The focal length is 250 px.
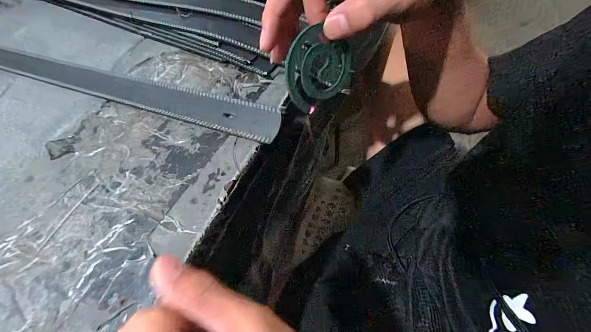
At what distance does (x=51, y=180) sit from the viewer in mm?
229

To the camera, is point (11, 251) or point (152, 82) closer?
point (11, 251)

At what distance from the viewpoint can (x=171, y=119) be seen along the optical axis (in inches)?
9.72

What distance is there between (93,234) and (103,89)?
0.166 metres

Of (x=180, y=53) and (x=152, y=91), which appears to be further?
(x=180, y=53)

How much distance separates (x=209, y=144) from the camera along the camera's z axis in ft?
0.753

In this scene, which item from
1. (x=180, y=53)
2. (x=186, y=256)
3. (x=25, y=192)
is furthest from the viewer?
(x=180, y=53)

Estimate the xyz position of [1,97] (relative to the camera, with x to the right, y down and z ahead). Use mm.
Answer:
(-337, -78, 292)

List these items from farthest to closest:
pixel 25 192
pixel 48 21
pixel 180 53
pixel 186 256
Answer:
pixel 48 21, pixel 180 53, pixel 25 192, pixel 186 256

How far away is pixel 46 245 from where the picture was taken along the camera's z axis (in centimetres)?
19.9

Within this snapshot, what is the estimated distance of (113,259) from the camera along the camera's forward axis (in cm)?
18.8

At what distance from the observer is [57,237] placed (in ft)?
0.659

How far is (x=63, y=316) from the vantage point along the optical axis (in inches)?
6.81

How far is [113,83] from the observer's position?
278 millimetres

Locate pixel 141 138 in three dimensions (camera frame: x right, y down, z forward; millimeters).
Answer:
(-146, -26, 241)

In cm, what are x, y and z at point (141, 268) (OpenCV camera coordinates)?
(-11.0, 7.4, 18.3)

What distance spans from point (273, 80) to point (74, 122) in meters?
0.208

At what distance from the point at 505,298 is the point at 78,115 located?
0.417 m

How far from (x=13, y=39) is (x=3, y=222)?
0.283 m

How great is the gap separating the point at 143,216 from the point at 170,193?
1.02 inches

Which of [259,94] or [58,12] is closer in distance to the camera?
[259,94]

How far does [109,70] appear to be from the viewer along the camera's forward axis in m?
0.292
